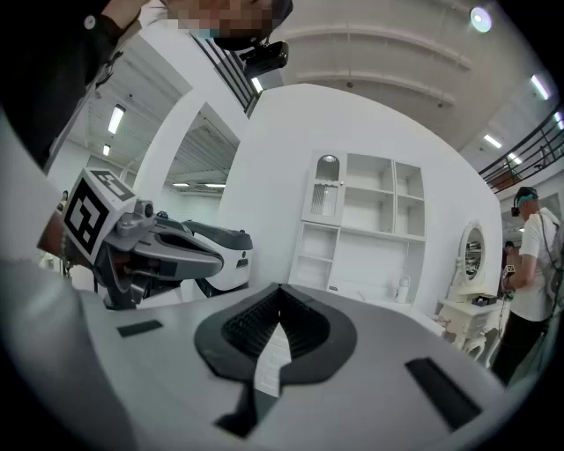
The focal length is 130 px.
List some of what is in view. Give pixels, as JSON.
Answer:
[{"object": "white bottle", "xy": [404, 289]}]

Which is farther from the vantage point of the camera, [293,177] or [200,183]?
[200,183]

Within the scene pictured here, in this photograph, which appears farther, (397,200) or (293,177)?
(293,177)

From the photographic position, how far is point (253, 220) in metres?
1.446

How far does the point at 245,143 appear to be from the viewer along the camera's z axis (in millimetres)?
1736

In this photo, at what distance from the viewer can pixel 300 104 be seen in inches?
61.90

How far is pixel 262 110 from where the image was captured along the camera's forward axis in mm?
1796

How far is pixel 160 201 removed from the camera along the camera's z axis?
15.282 feet

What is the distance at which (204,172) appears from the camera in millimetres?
3659

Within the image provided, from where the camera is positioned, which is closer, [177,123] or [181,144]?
[177,123]

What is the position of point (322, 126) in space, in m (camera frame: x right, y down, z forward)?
(0.511, -1.185, 1.391)

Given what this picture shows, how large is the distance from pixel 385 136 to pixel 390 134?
100 mm

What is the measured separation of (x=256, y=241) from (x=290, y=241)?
0.376 metres

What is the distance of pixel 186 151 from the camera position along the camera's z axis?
2.567m

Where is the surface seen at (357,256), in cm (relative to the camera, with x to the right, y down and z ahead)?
(68.2, 30.8, 106.4)

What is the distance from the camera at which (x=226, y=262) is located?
2.712ft

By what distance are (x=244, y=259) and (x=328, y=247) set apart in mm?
731

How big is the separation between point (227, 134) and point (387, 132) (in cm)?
211.8
